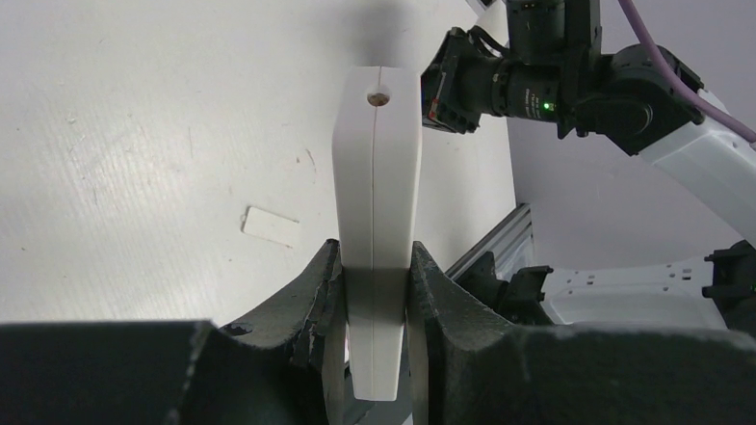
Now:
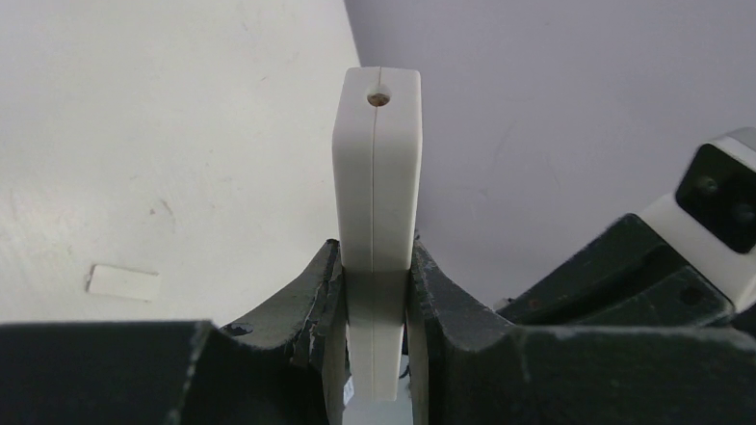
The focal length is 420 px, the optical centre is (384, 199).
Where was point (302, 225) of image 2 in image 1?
[425, 187]
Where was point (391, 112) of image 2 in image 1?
moved
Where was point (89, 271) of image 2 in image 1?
[244, 211]
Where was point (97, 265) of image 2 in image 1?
[251, 207]
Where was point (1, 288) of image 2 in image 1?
[179, 219]
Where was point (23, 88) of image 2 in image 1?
[203, 30]
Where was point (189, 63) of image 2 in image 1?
[339, 11]
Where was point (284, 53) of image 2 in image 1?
[424, 5]
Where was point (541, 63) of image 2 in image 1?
[717, 28]
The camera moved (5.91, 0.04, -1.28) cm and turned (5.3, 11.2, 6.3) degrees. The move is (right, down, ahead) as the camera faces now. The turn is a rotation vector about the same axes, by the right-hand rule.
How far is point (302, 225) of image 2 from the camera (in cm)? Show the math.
In image 1: (425, 187)
Lens distortion: small
Corrected for the turn = (425, 187) rotated by (-5.3, -11.2, -6.3) degrees = (343, 226)
Parallax in x = 343 - 302 = 41 px
Pixels from centre = 343 - 384 = -41 px
Depth = (focal length * move right - pixels from centre * move ahead) / parallax = (420 * 5.91 - (-41) * (-1.28)) / 41 = (2482.2 - 52.48) / 41 = 2429.72 / 41 = 59.3 cm
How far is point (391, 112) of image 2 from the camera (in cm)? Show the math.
In image 1: it moved, so can't triangulate
Depth by eye: about 9.4 cm
